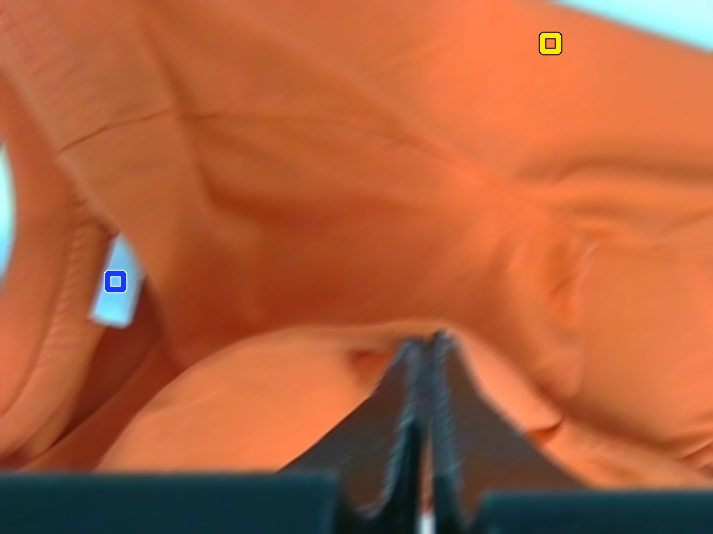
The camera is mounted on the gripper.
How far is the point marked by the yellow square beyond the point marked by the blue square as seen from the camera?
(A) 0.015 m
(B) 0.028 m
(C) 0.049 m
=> C
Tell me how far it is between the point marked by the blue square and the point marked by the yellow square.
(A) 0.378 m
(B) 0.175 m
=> B
